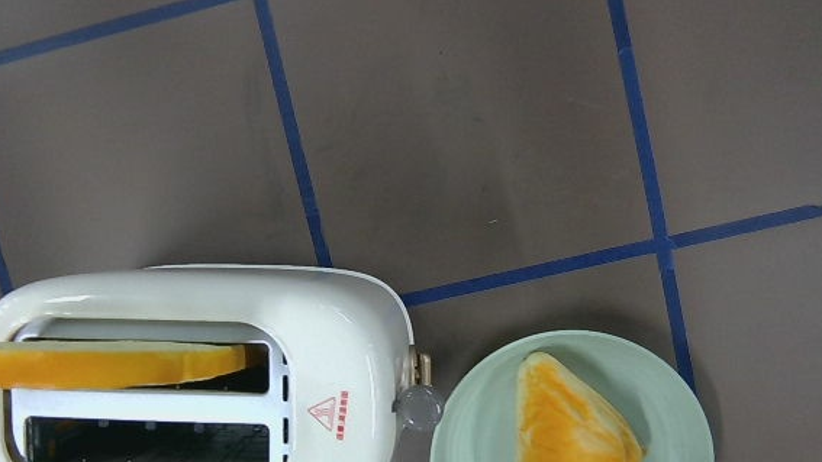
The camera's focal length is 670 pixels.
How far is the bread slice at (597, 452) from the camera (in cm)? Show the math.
Real size: about 8.6 cm
Edge pixels: (518, 451), (643, 454)
Size in the image = sqrt((643 - 518)^2 + (454 - 451)^2) = 125 px
Distance = focal length * real size / size in the image = 670 * 8.6 / 125 = 46.1 cm
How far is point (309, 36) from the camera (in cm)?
47.3
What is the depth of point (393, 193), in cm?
48.4
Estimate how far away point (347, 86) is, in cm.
47.6
